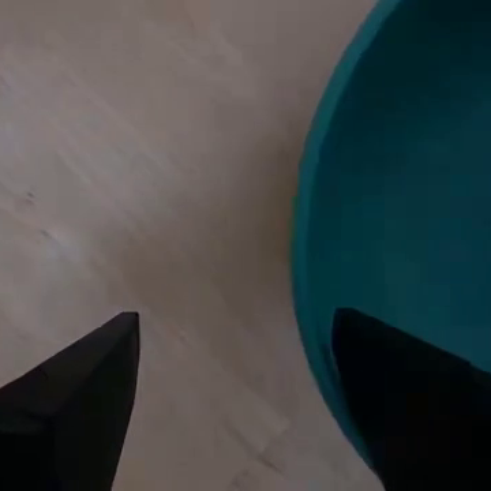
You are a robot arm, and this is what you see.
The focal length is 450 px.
**Question:** Which horizontal and vertical shift centers the end effector on the teal bowl @ (458, 217), in mm?
**Answer:** Just 80 mm to the right and 12 mm up.

